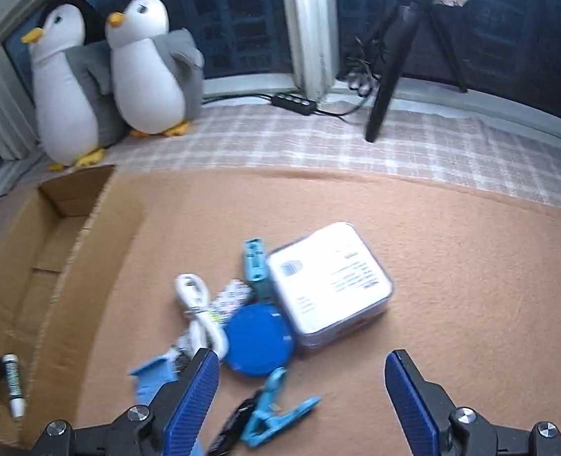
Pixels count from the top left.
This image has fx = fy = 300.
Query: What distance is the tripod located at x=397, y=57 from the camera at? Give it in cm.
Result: I'd estimate 25.9 cm.
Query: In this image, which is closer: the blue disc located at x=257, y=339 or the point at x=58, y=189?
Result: That's the blue disc located at x=257, y=339.
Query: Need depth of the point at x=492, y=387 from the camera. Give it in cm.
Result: I'd estimate 13.9 cm.
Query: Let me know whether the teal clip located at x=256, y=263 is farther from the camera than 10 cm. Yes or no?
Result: Yes.
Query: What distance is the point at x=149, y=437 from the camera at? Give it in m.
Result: Looks like 0.059 m.
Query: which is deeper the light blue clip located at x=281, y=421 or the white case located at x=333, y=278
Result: The white case is further away.
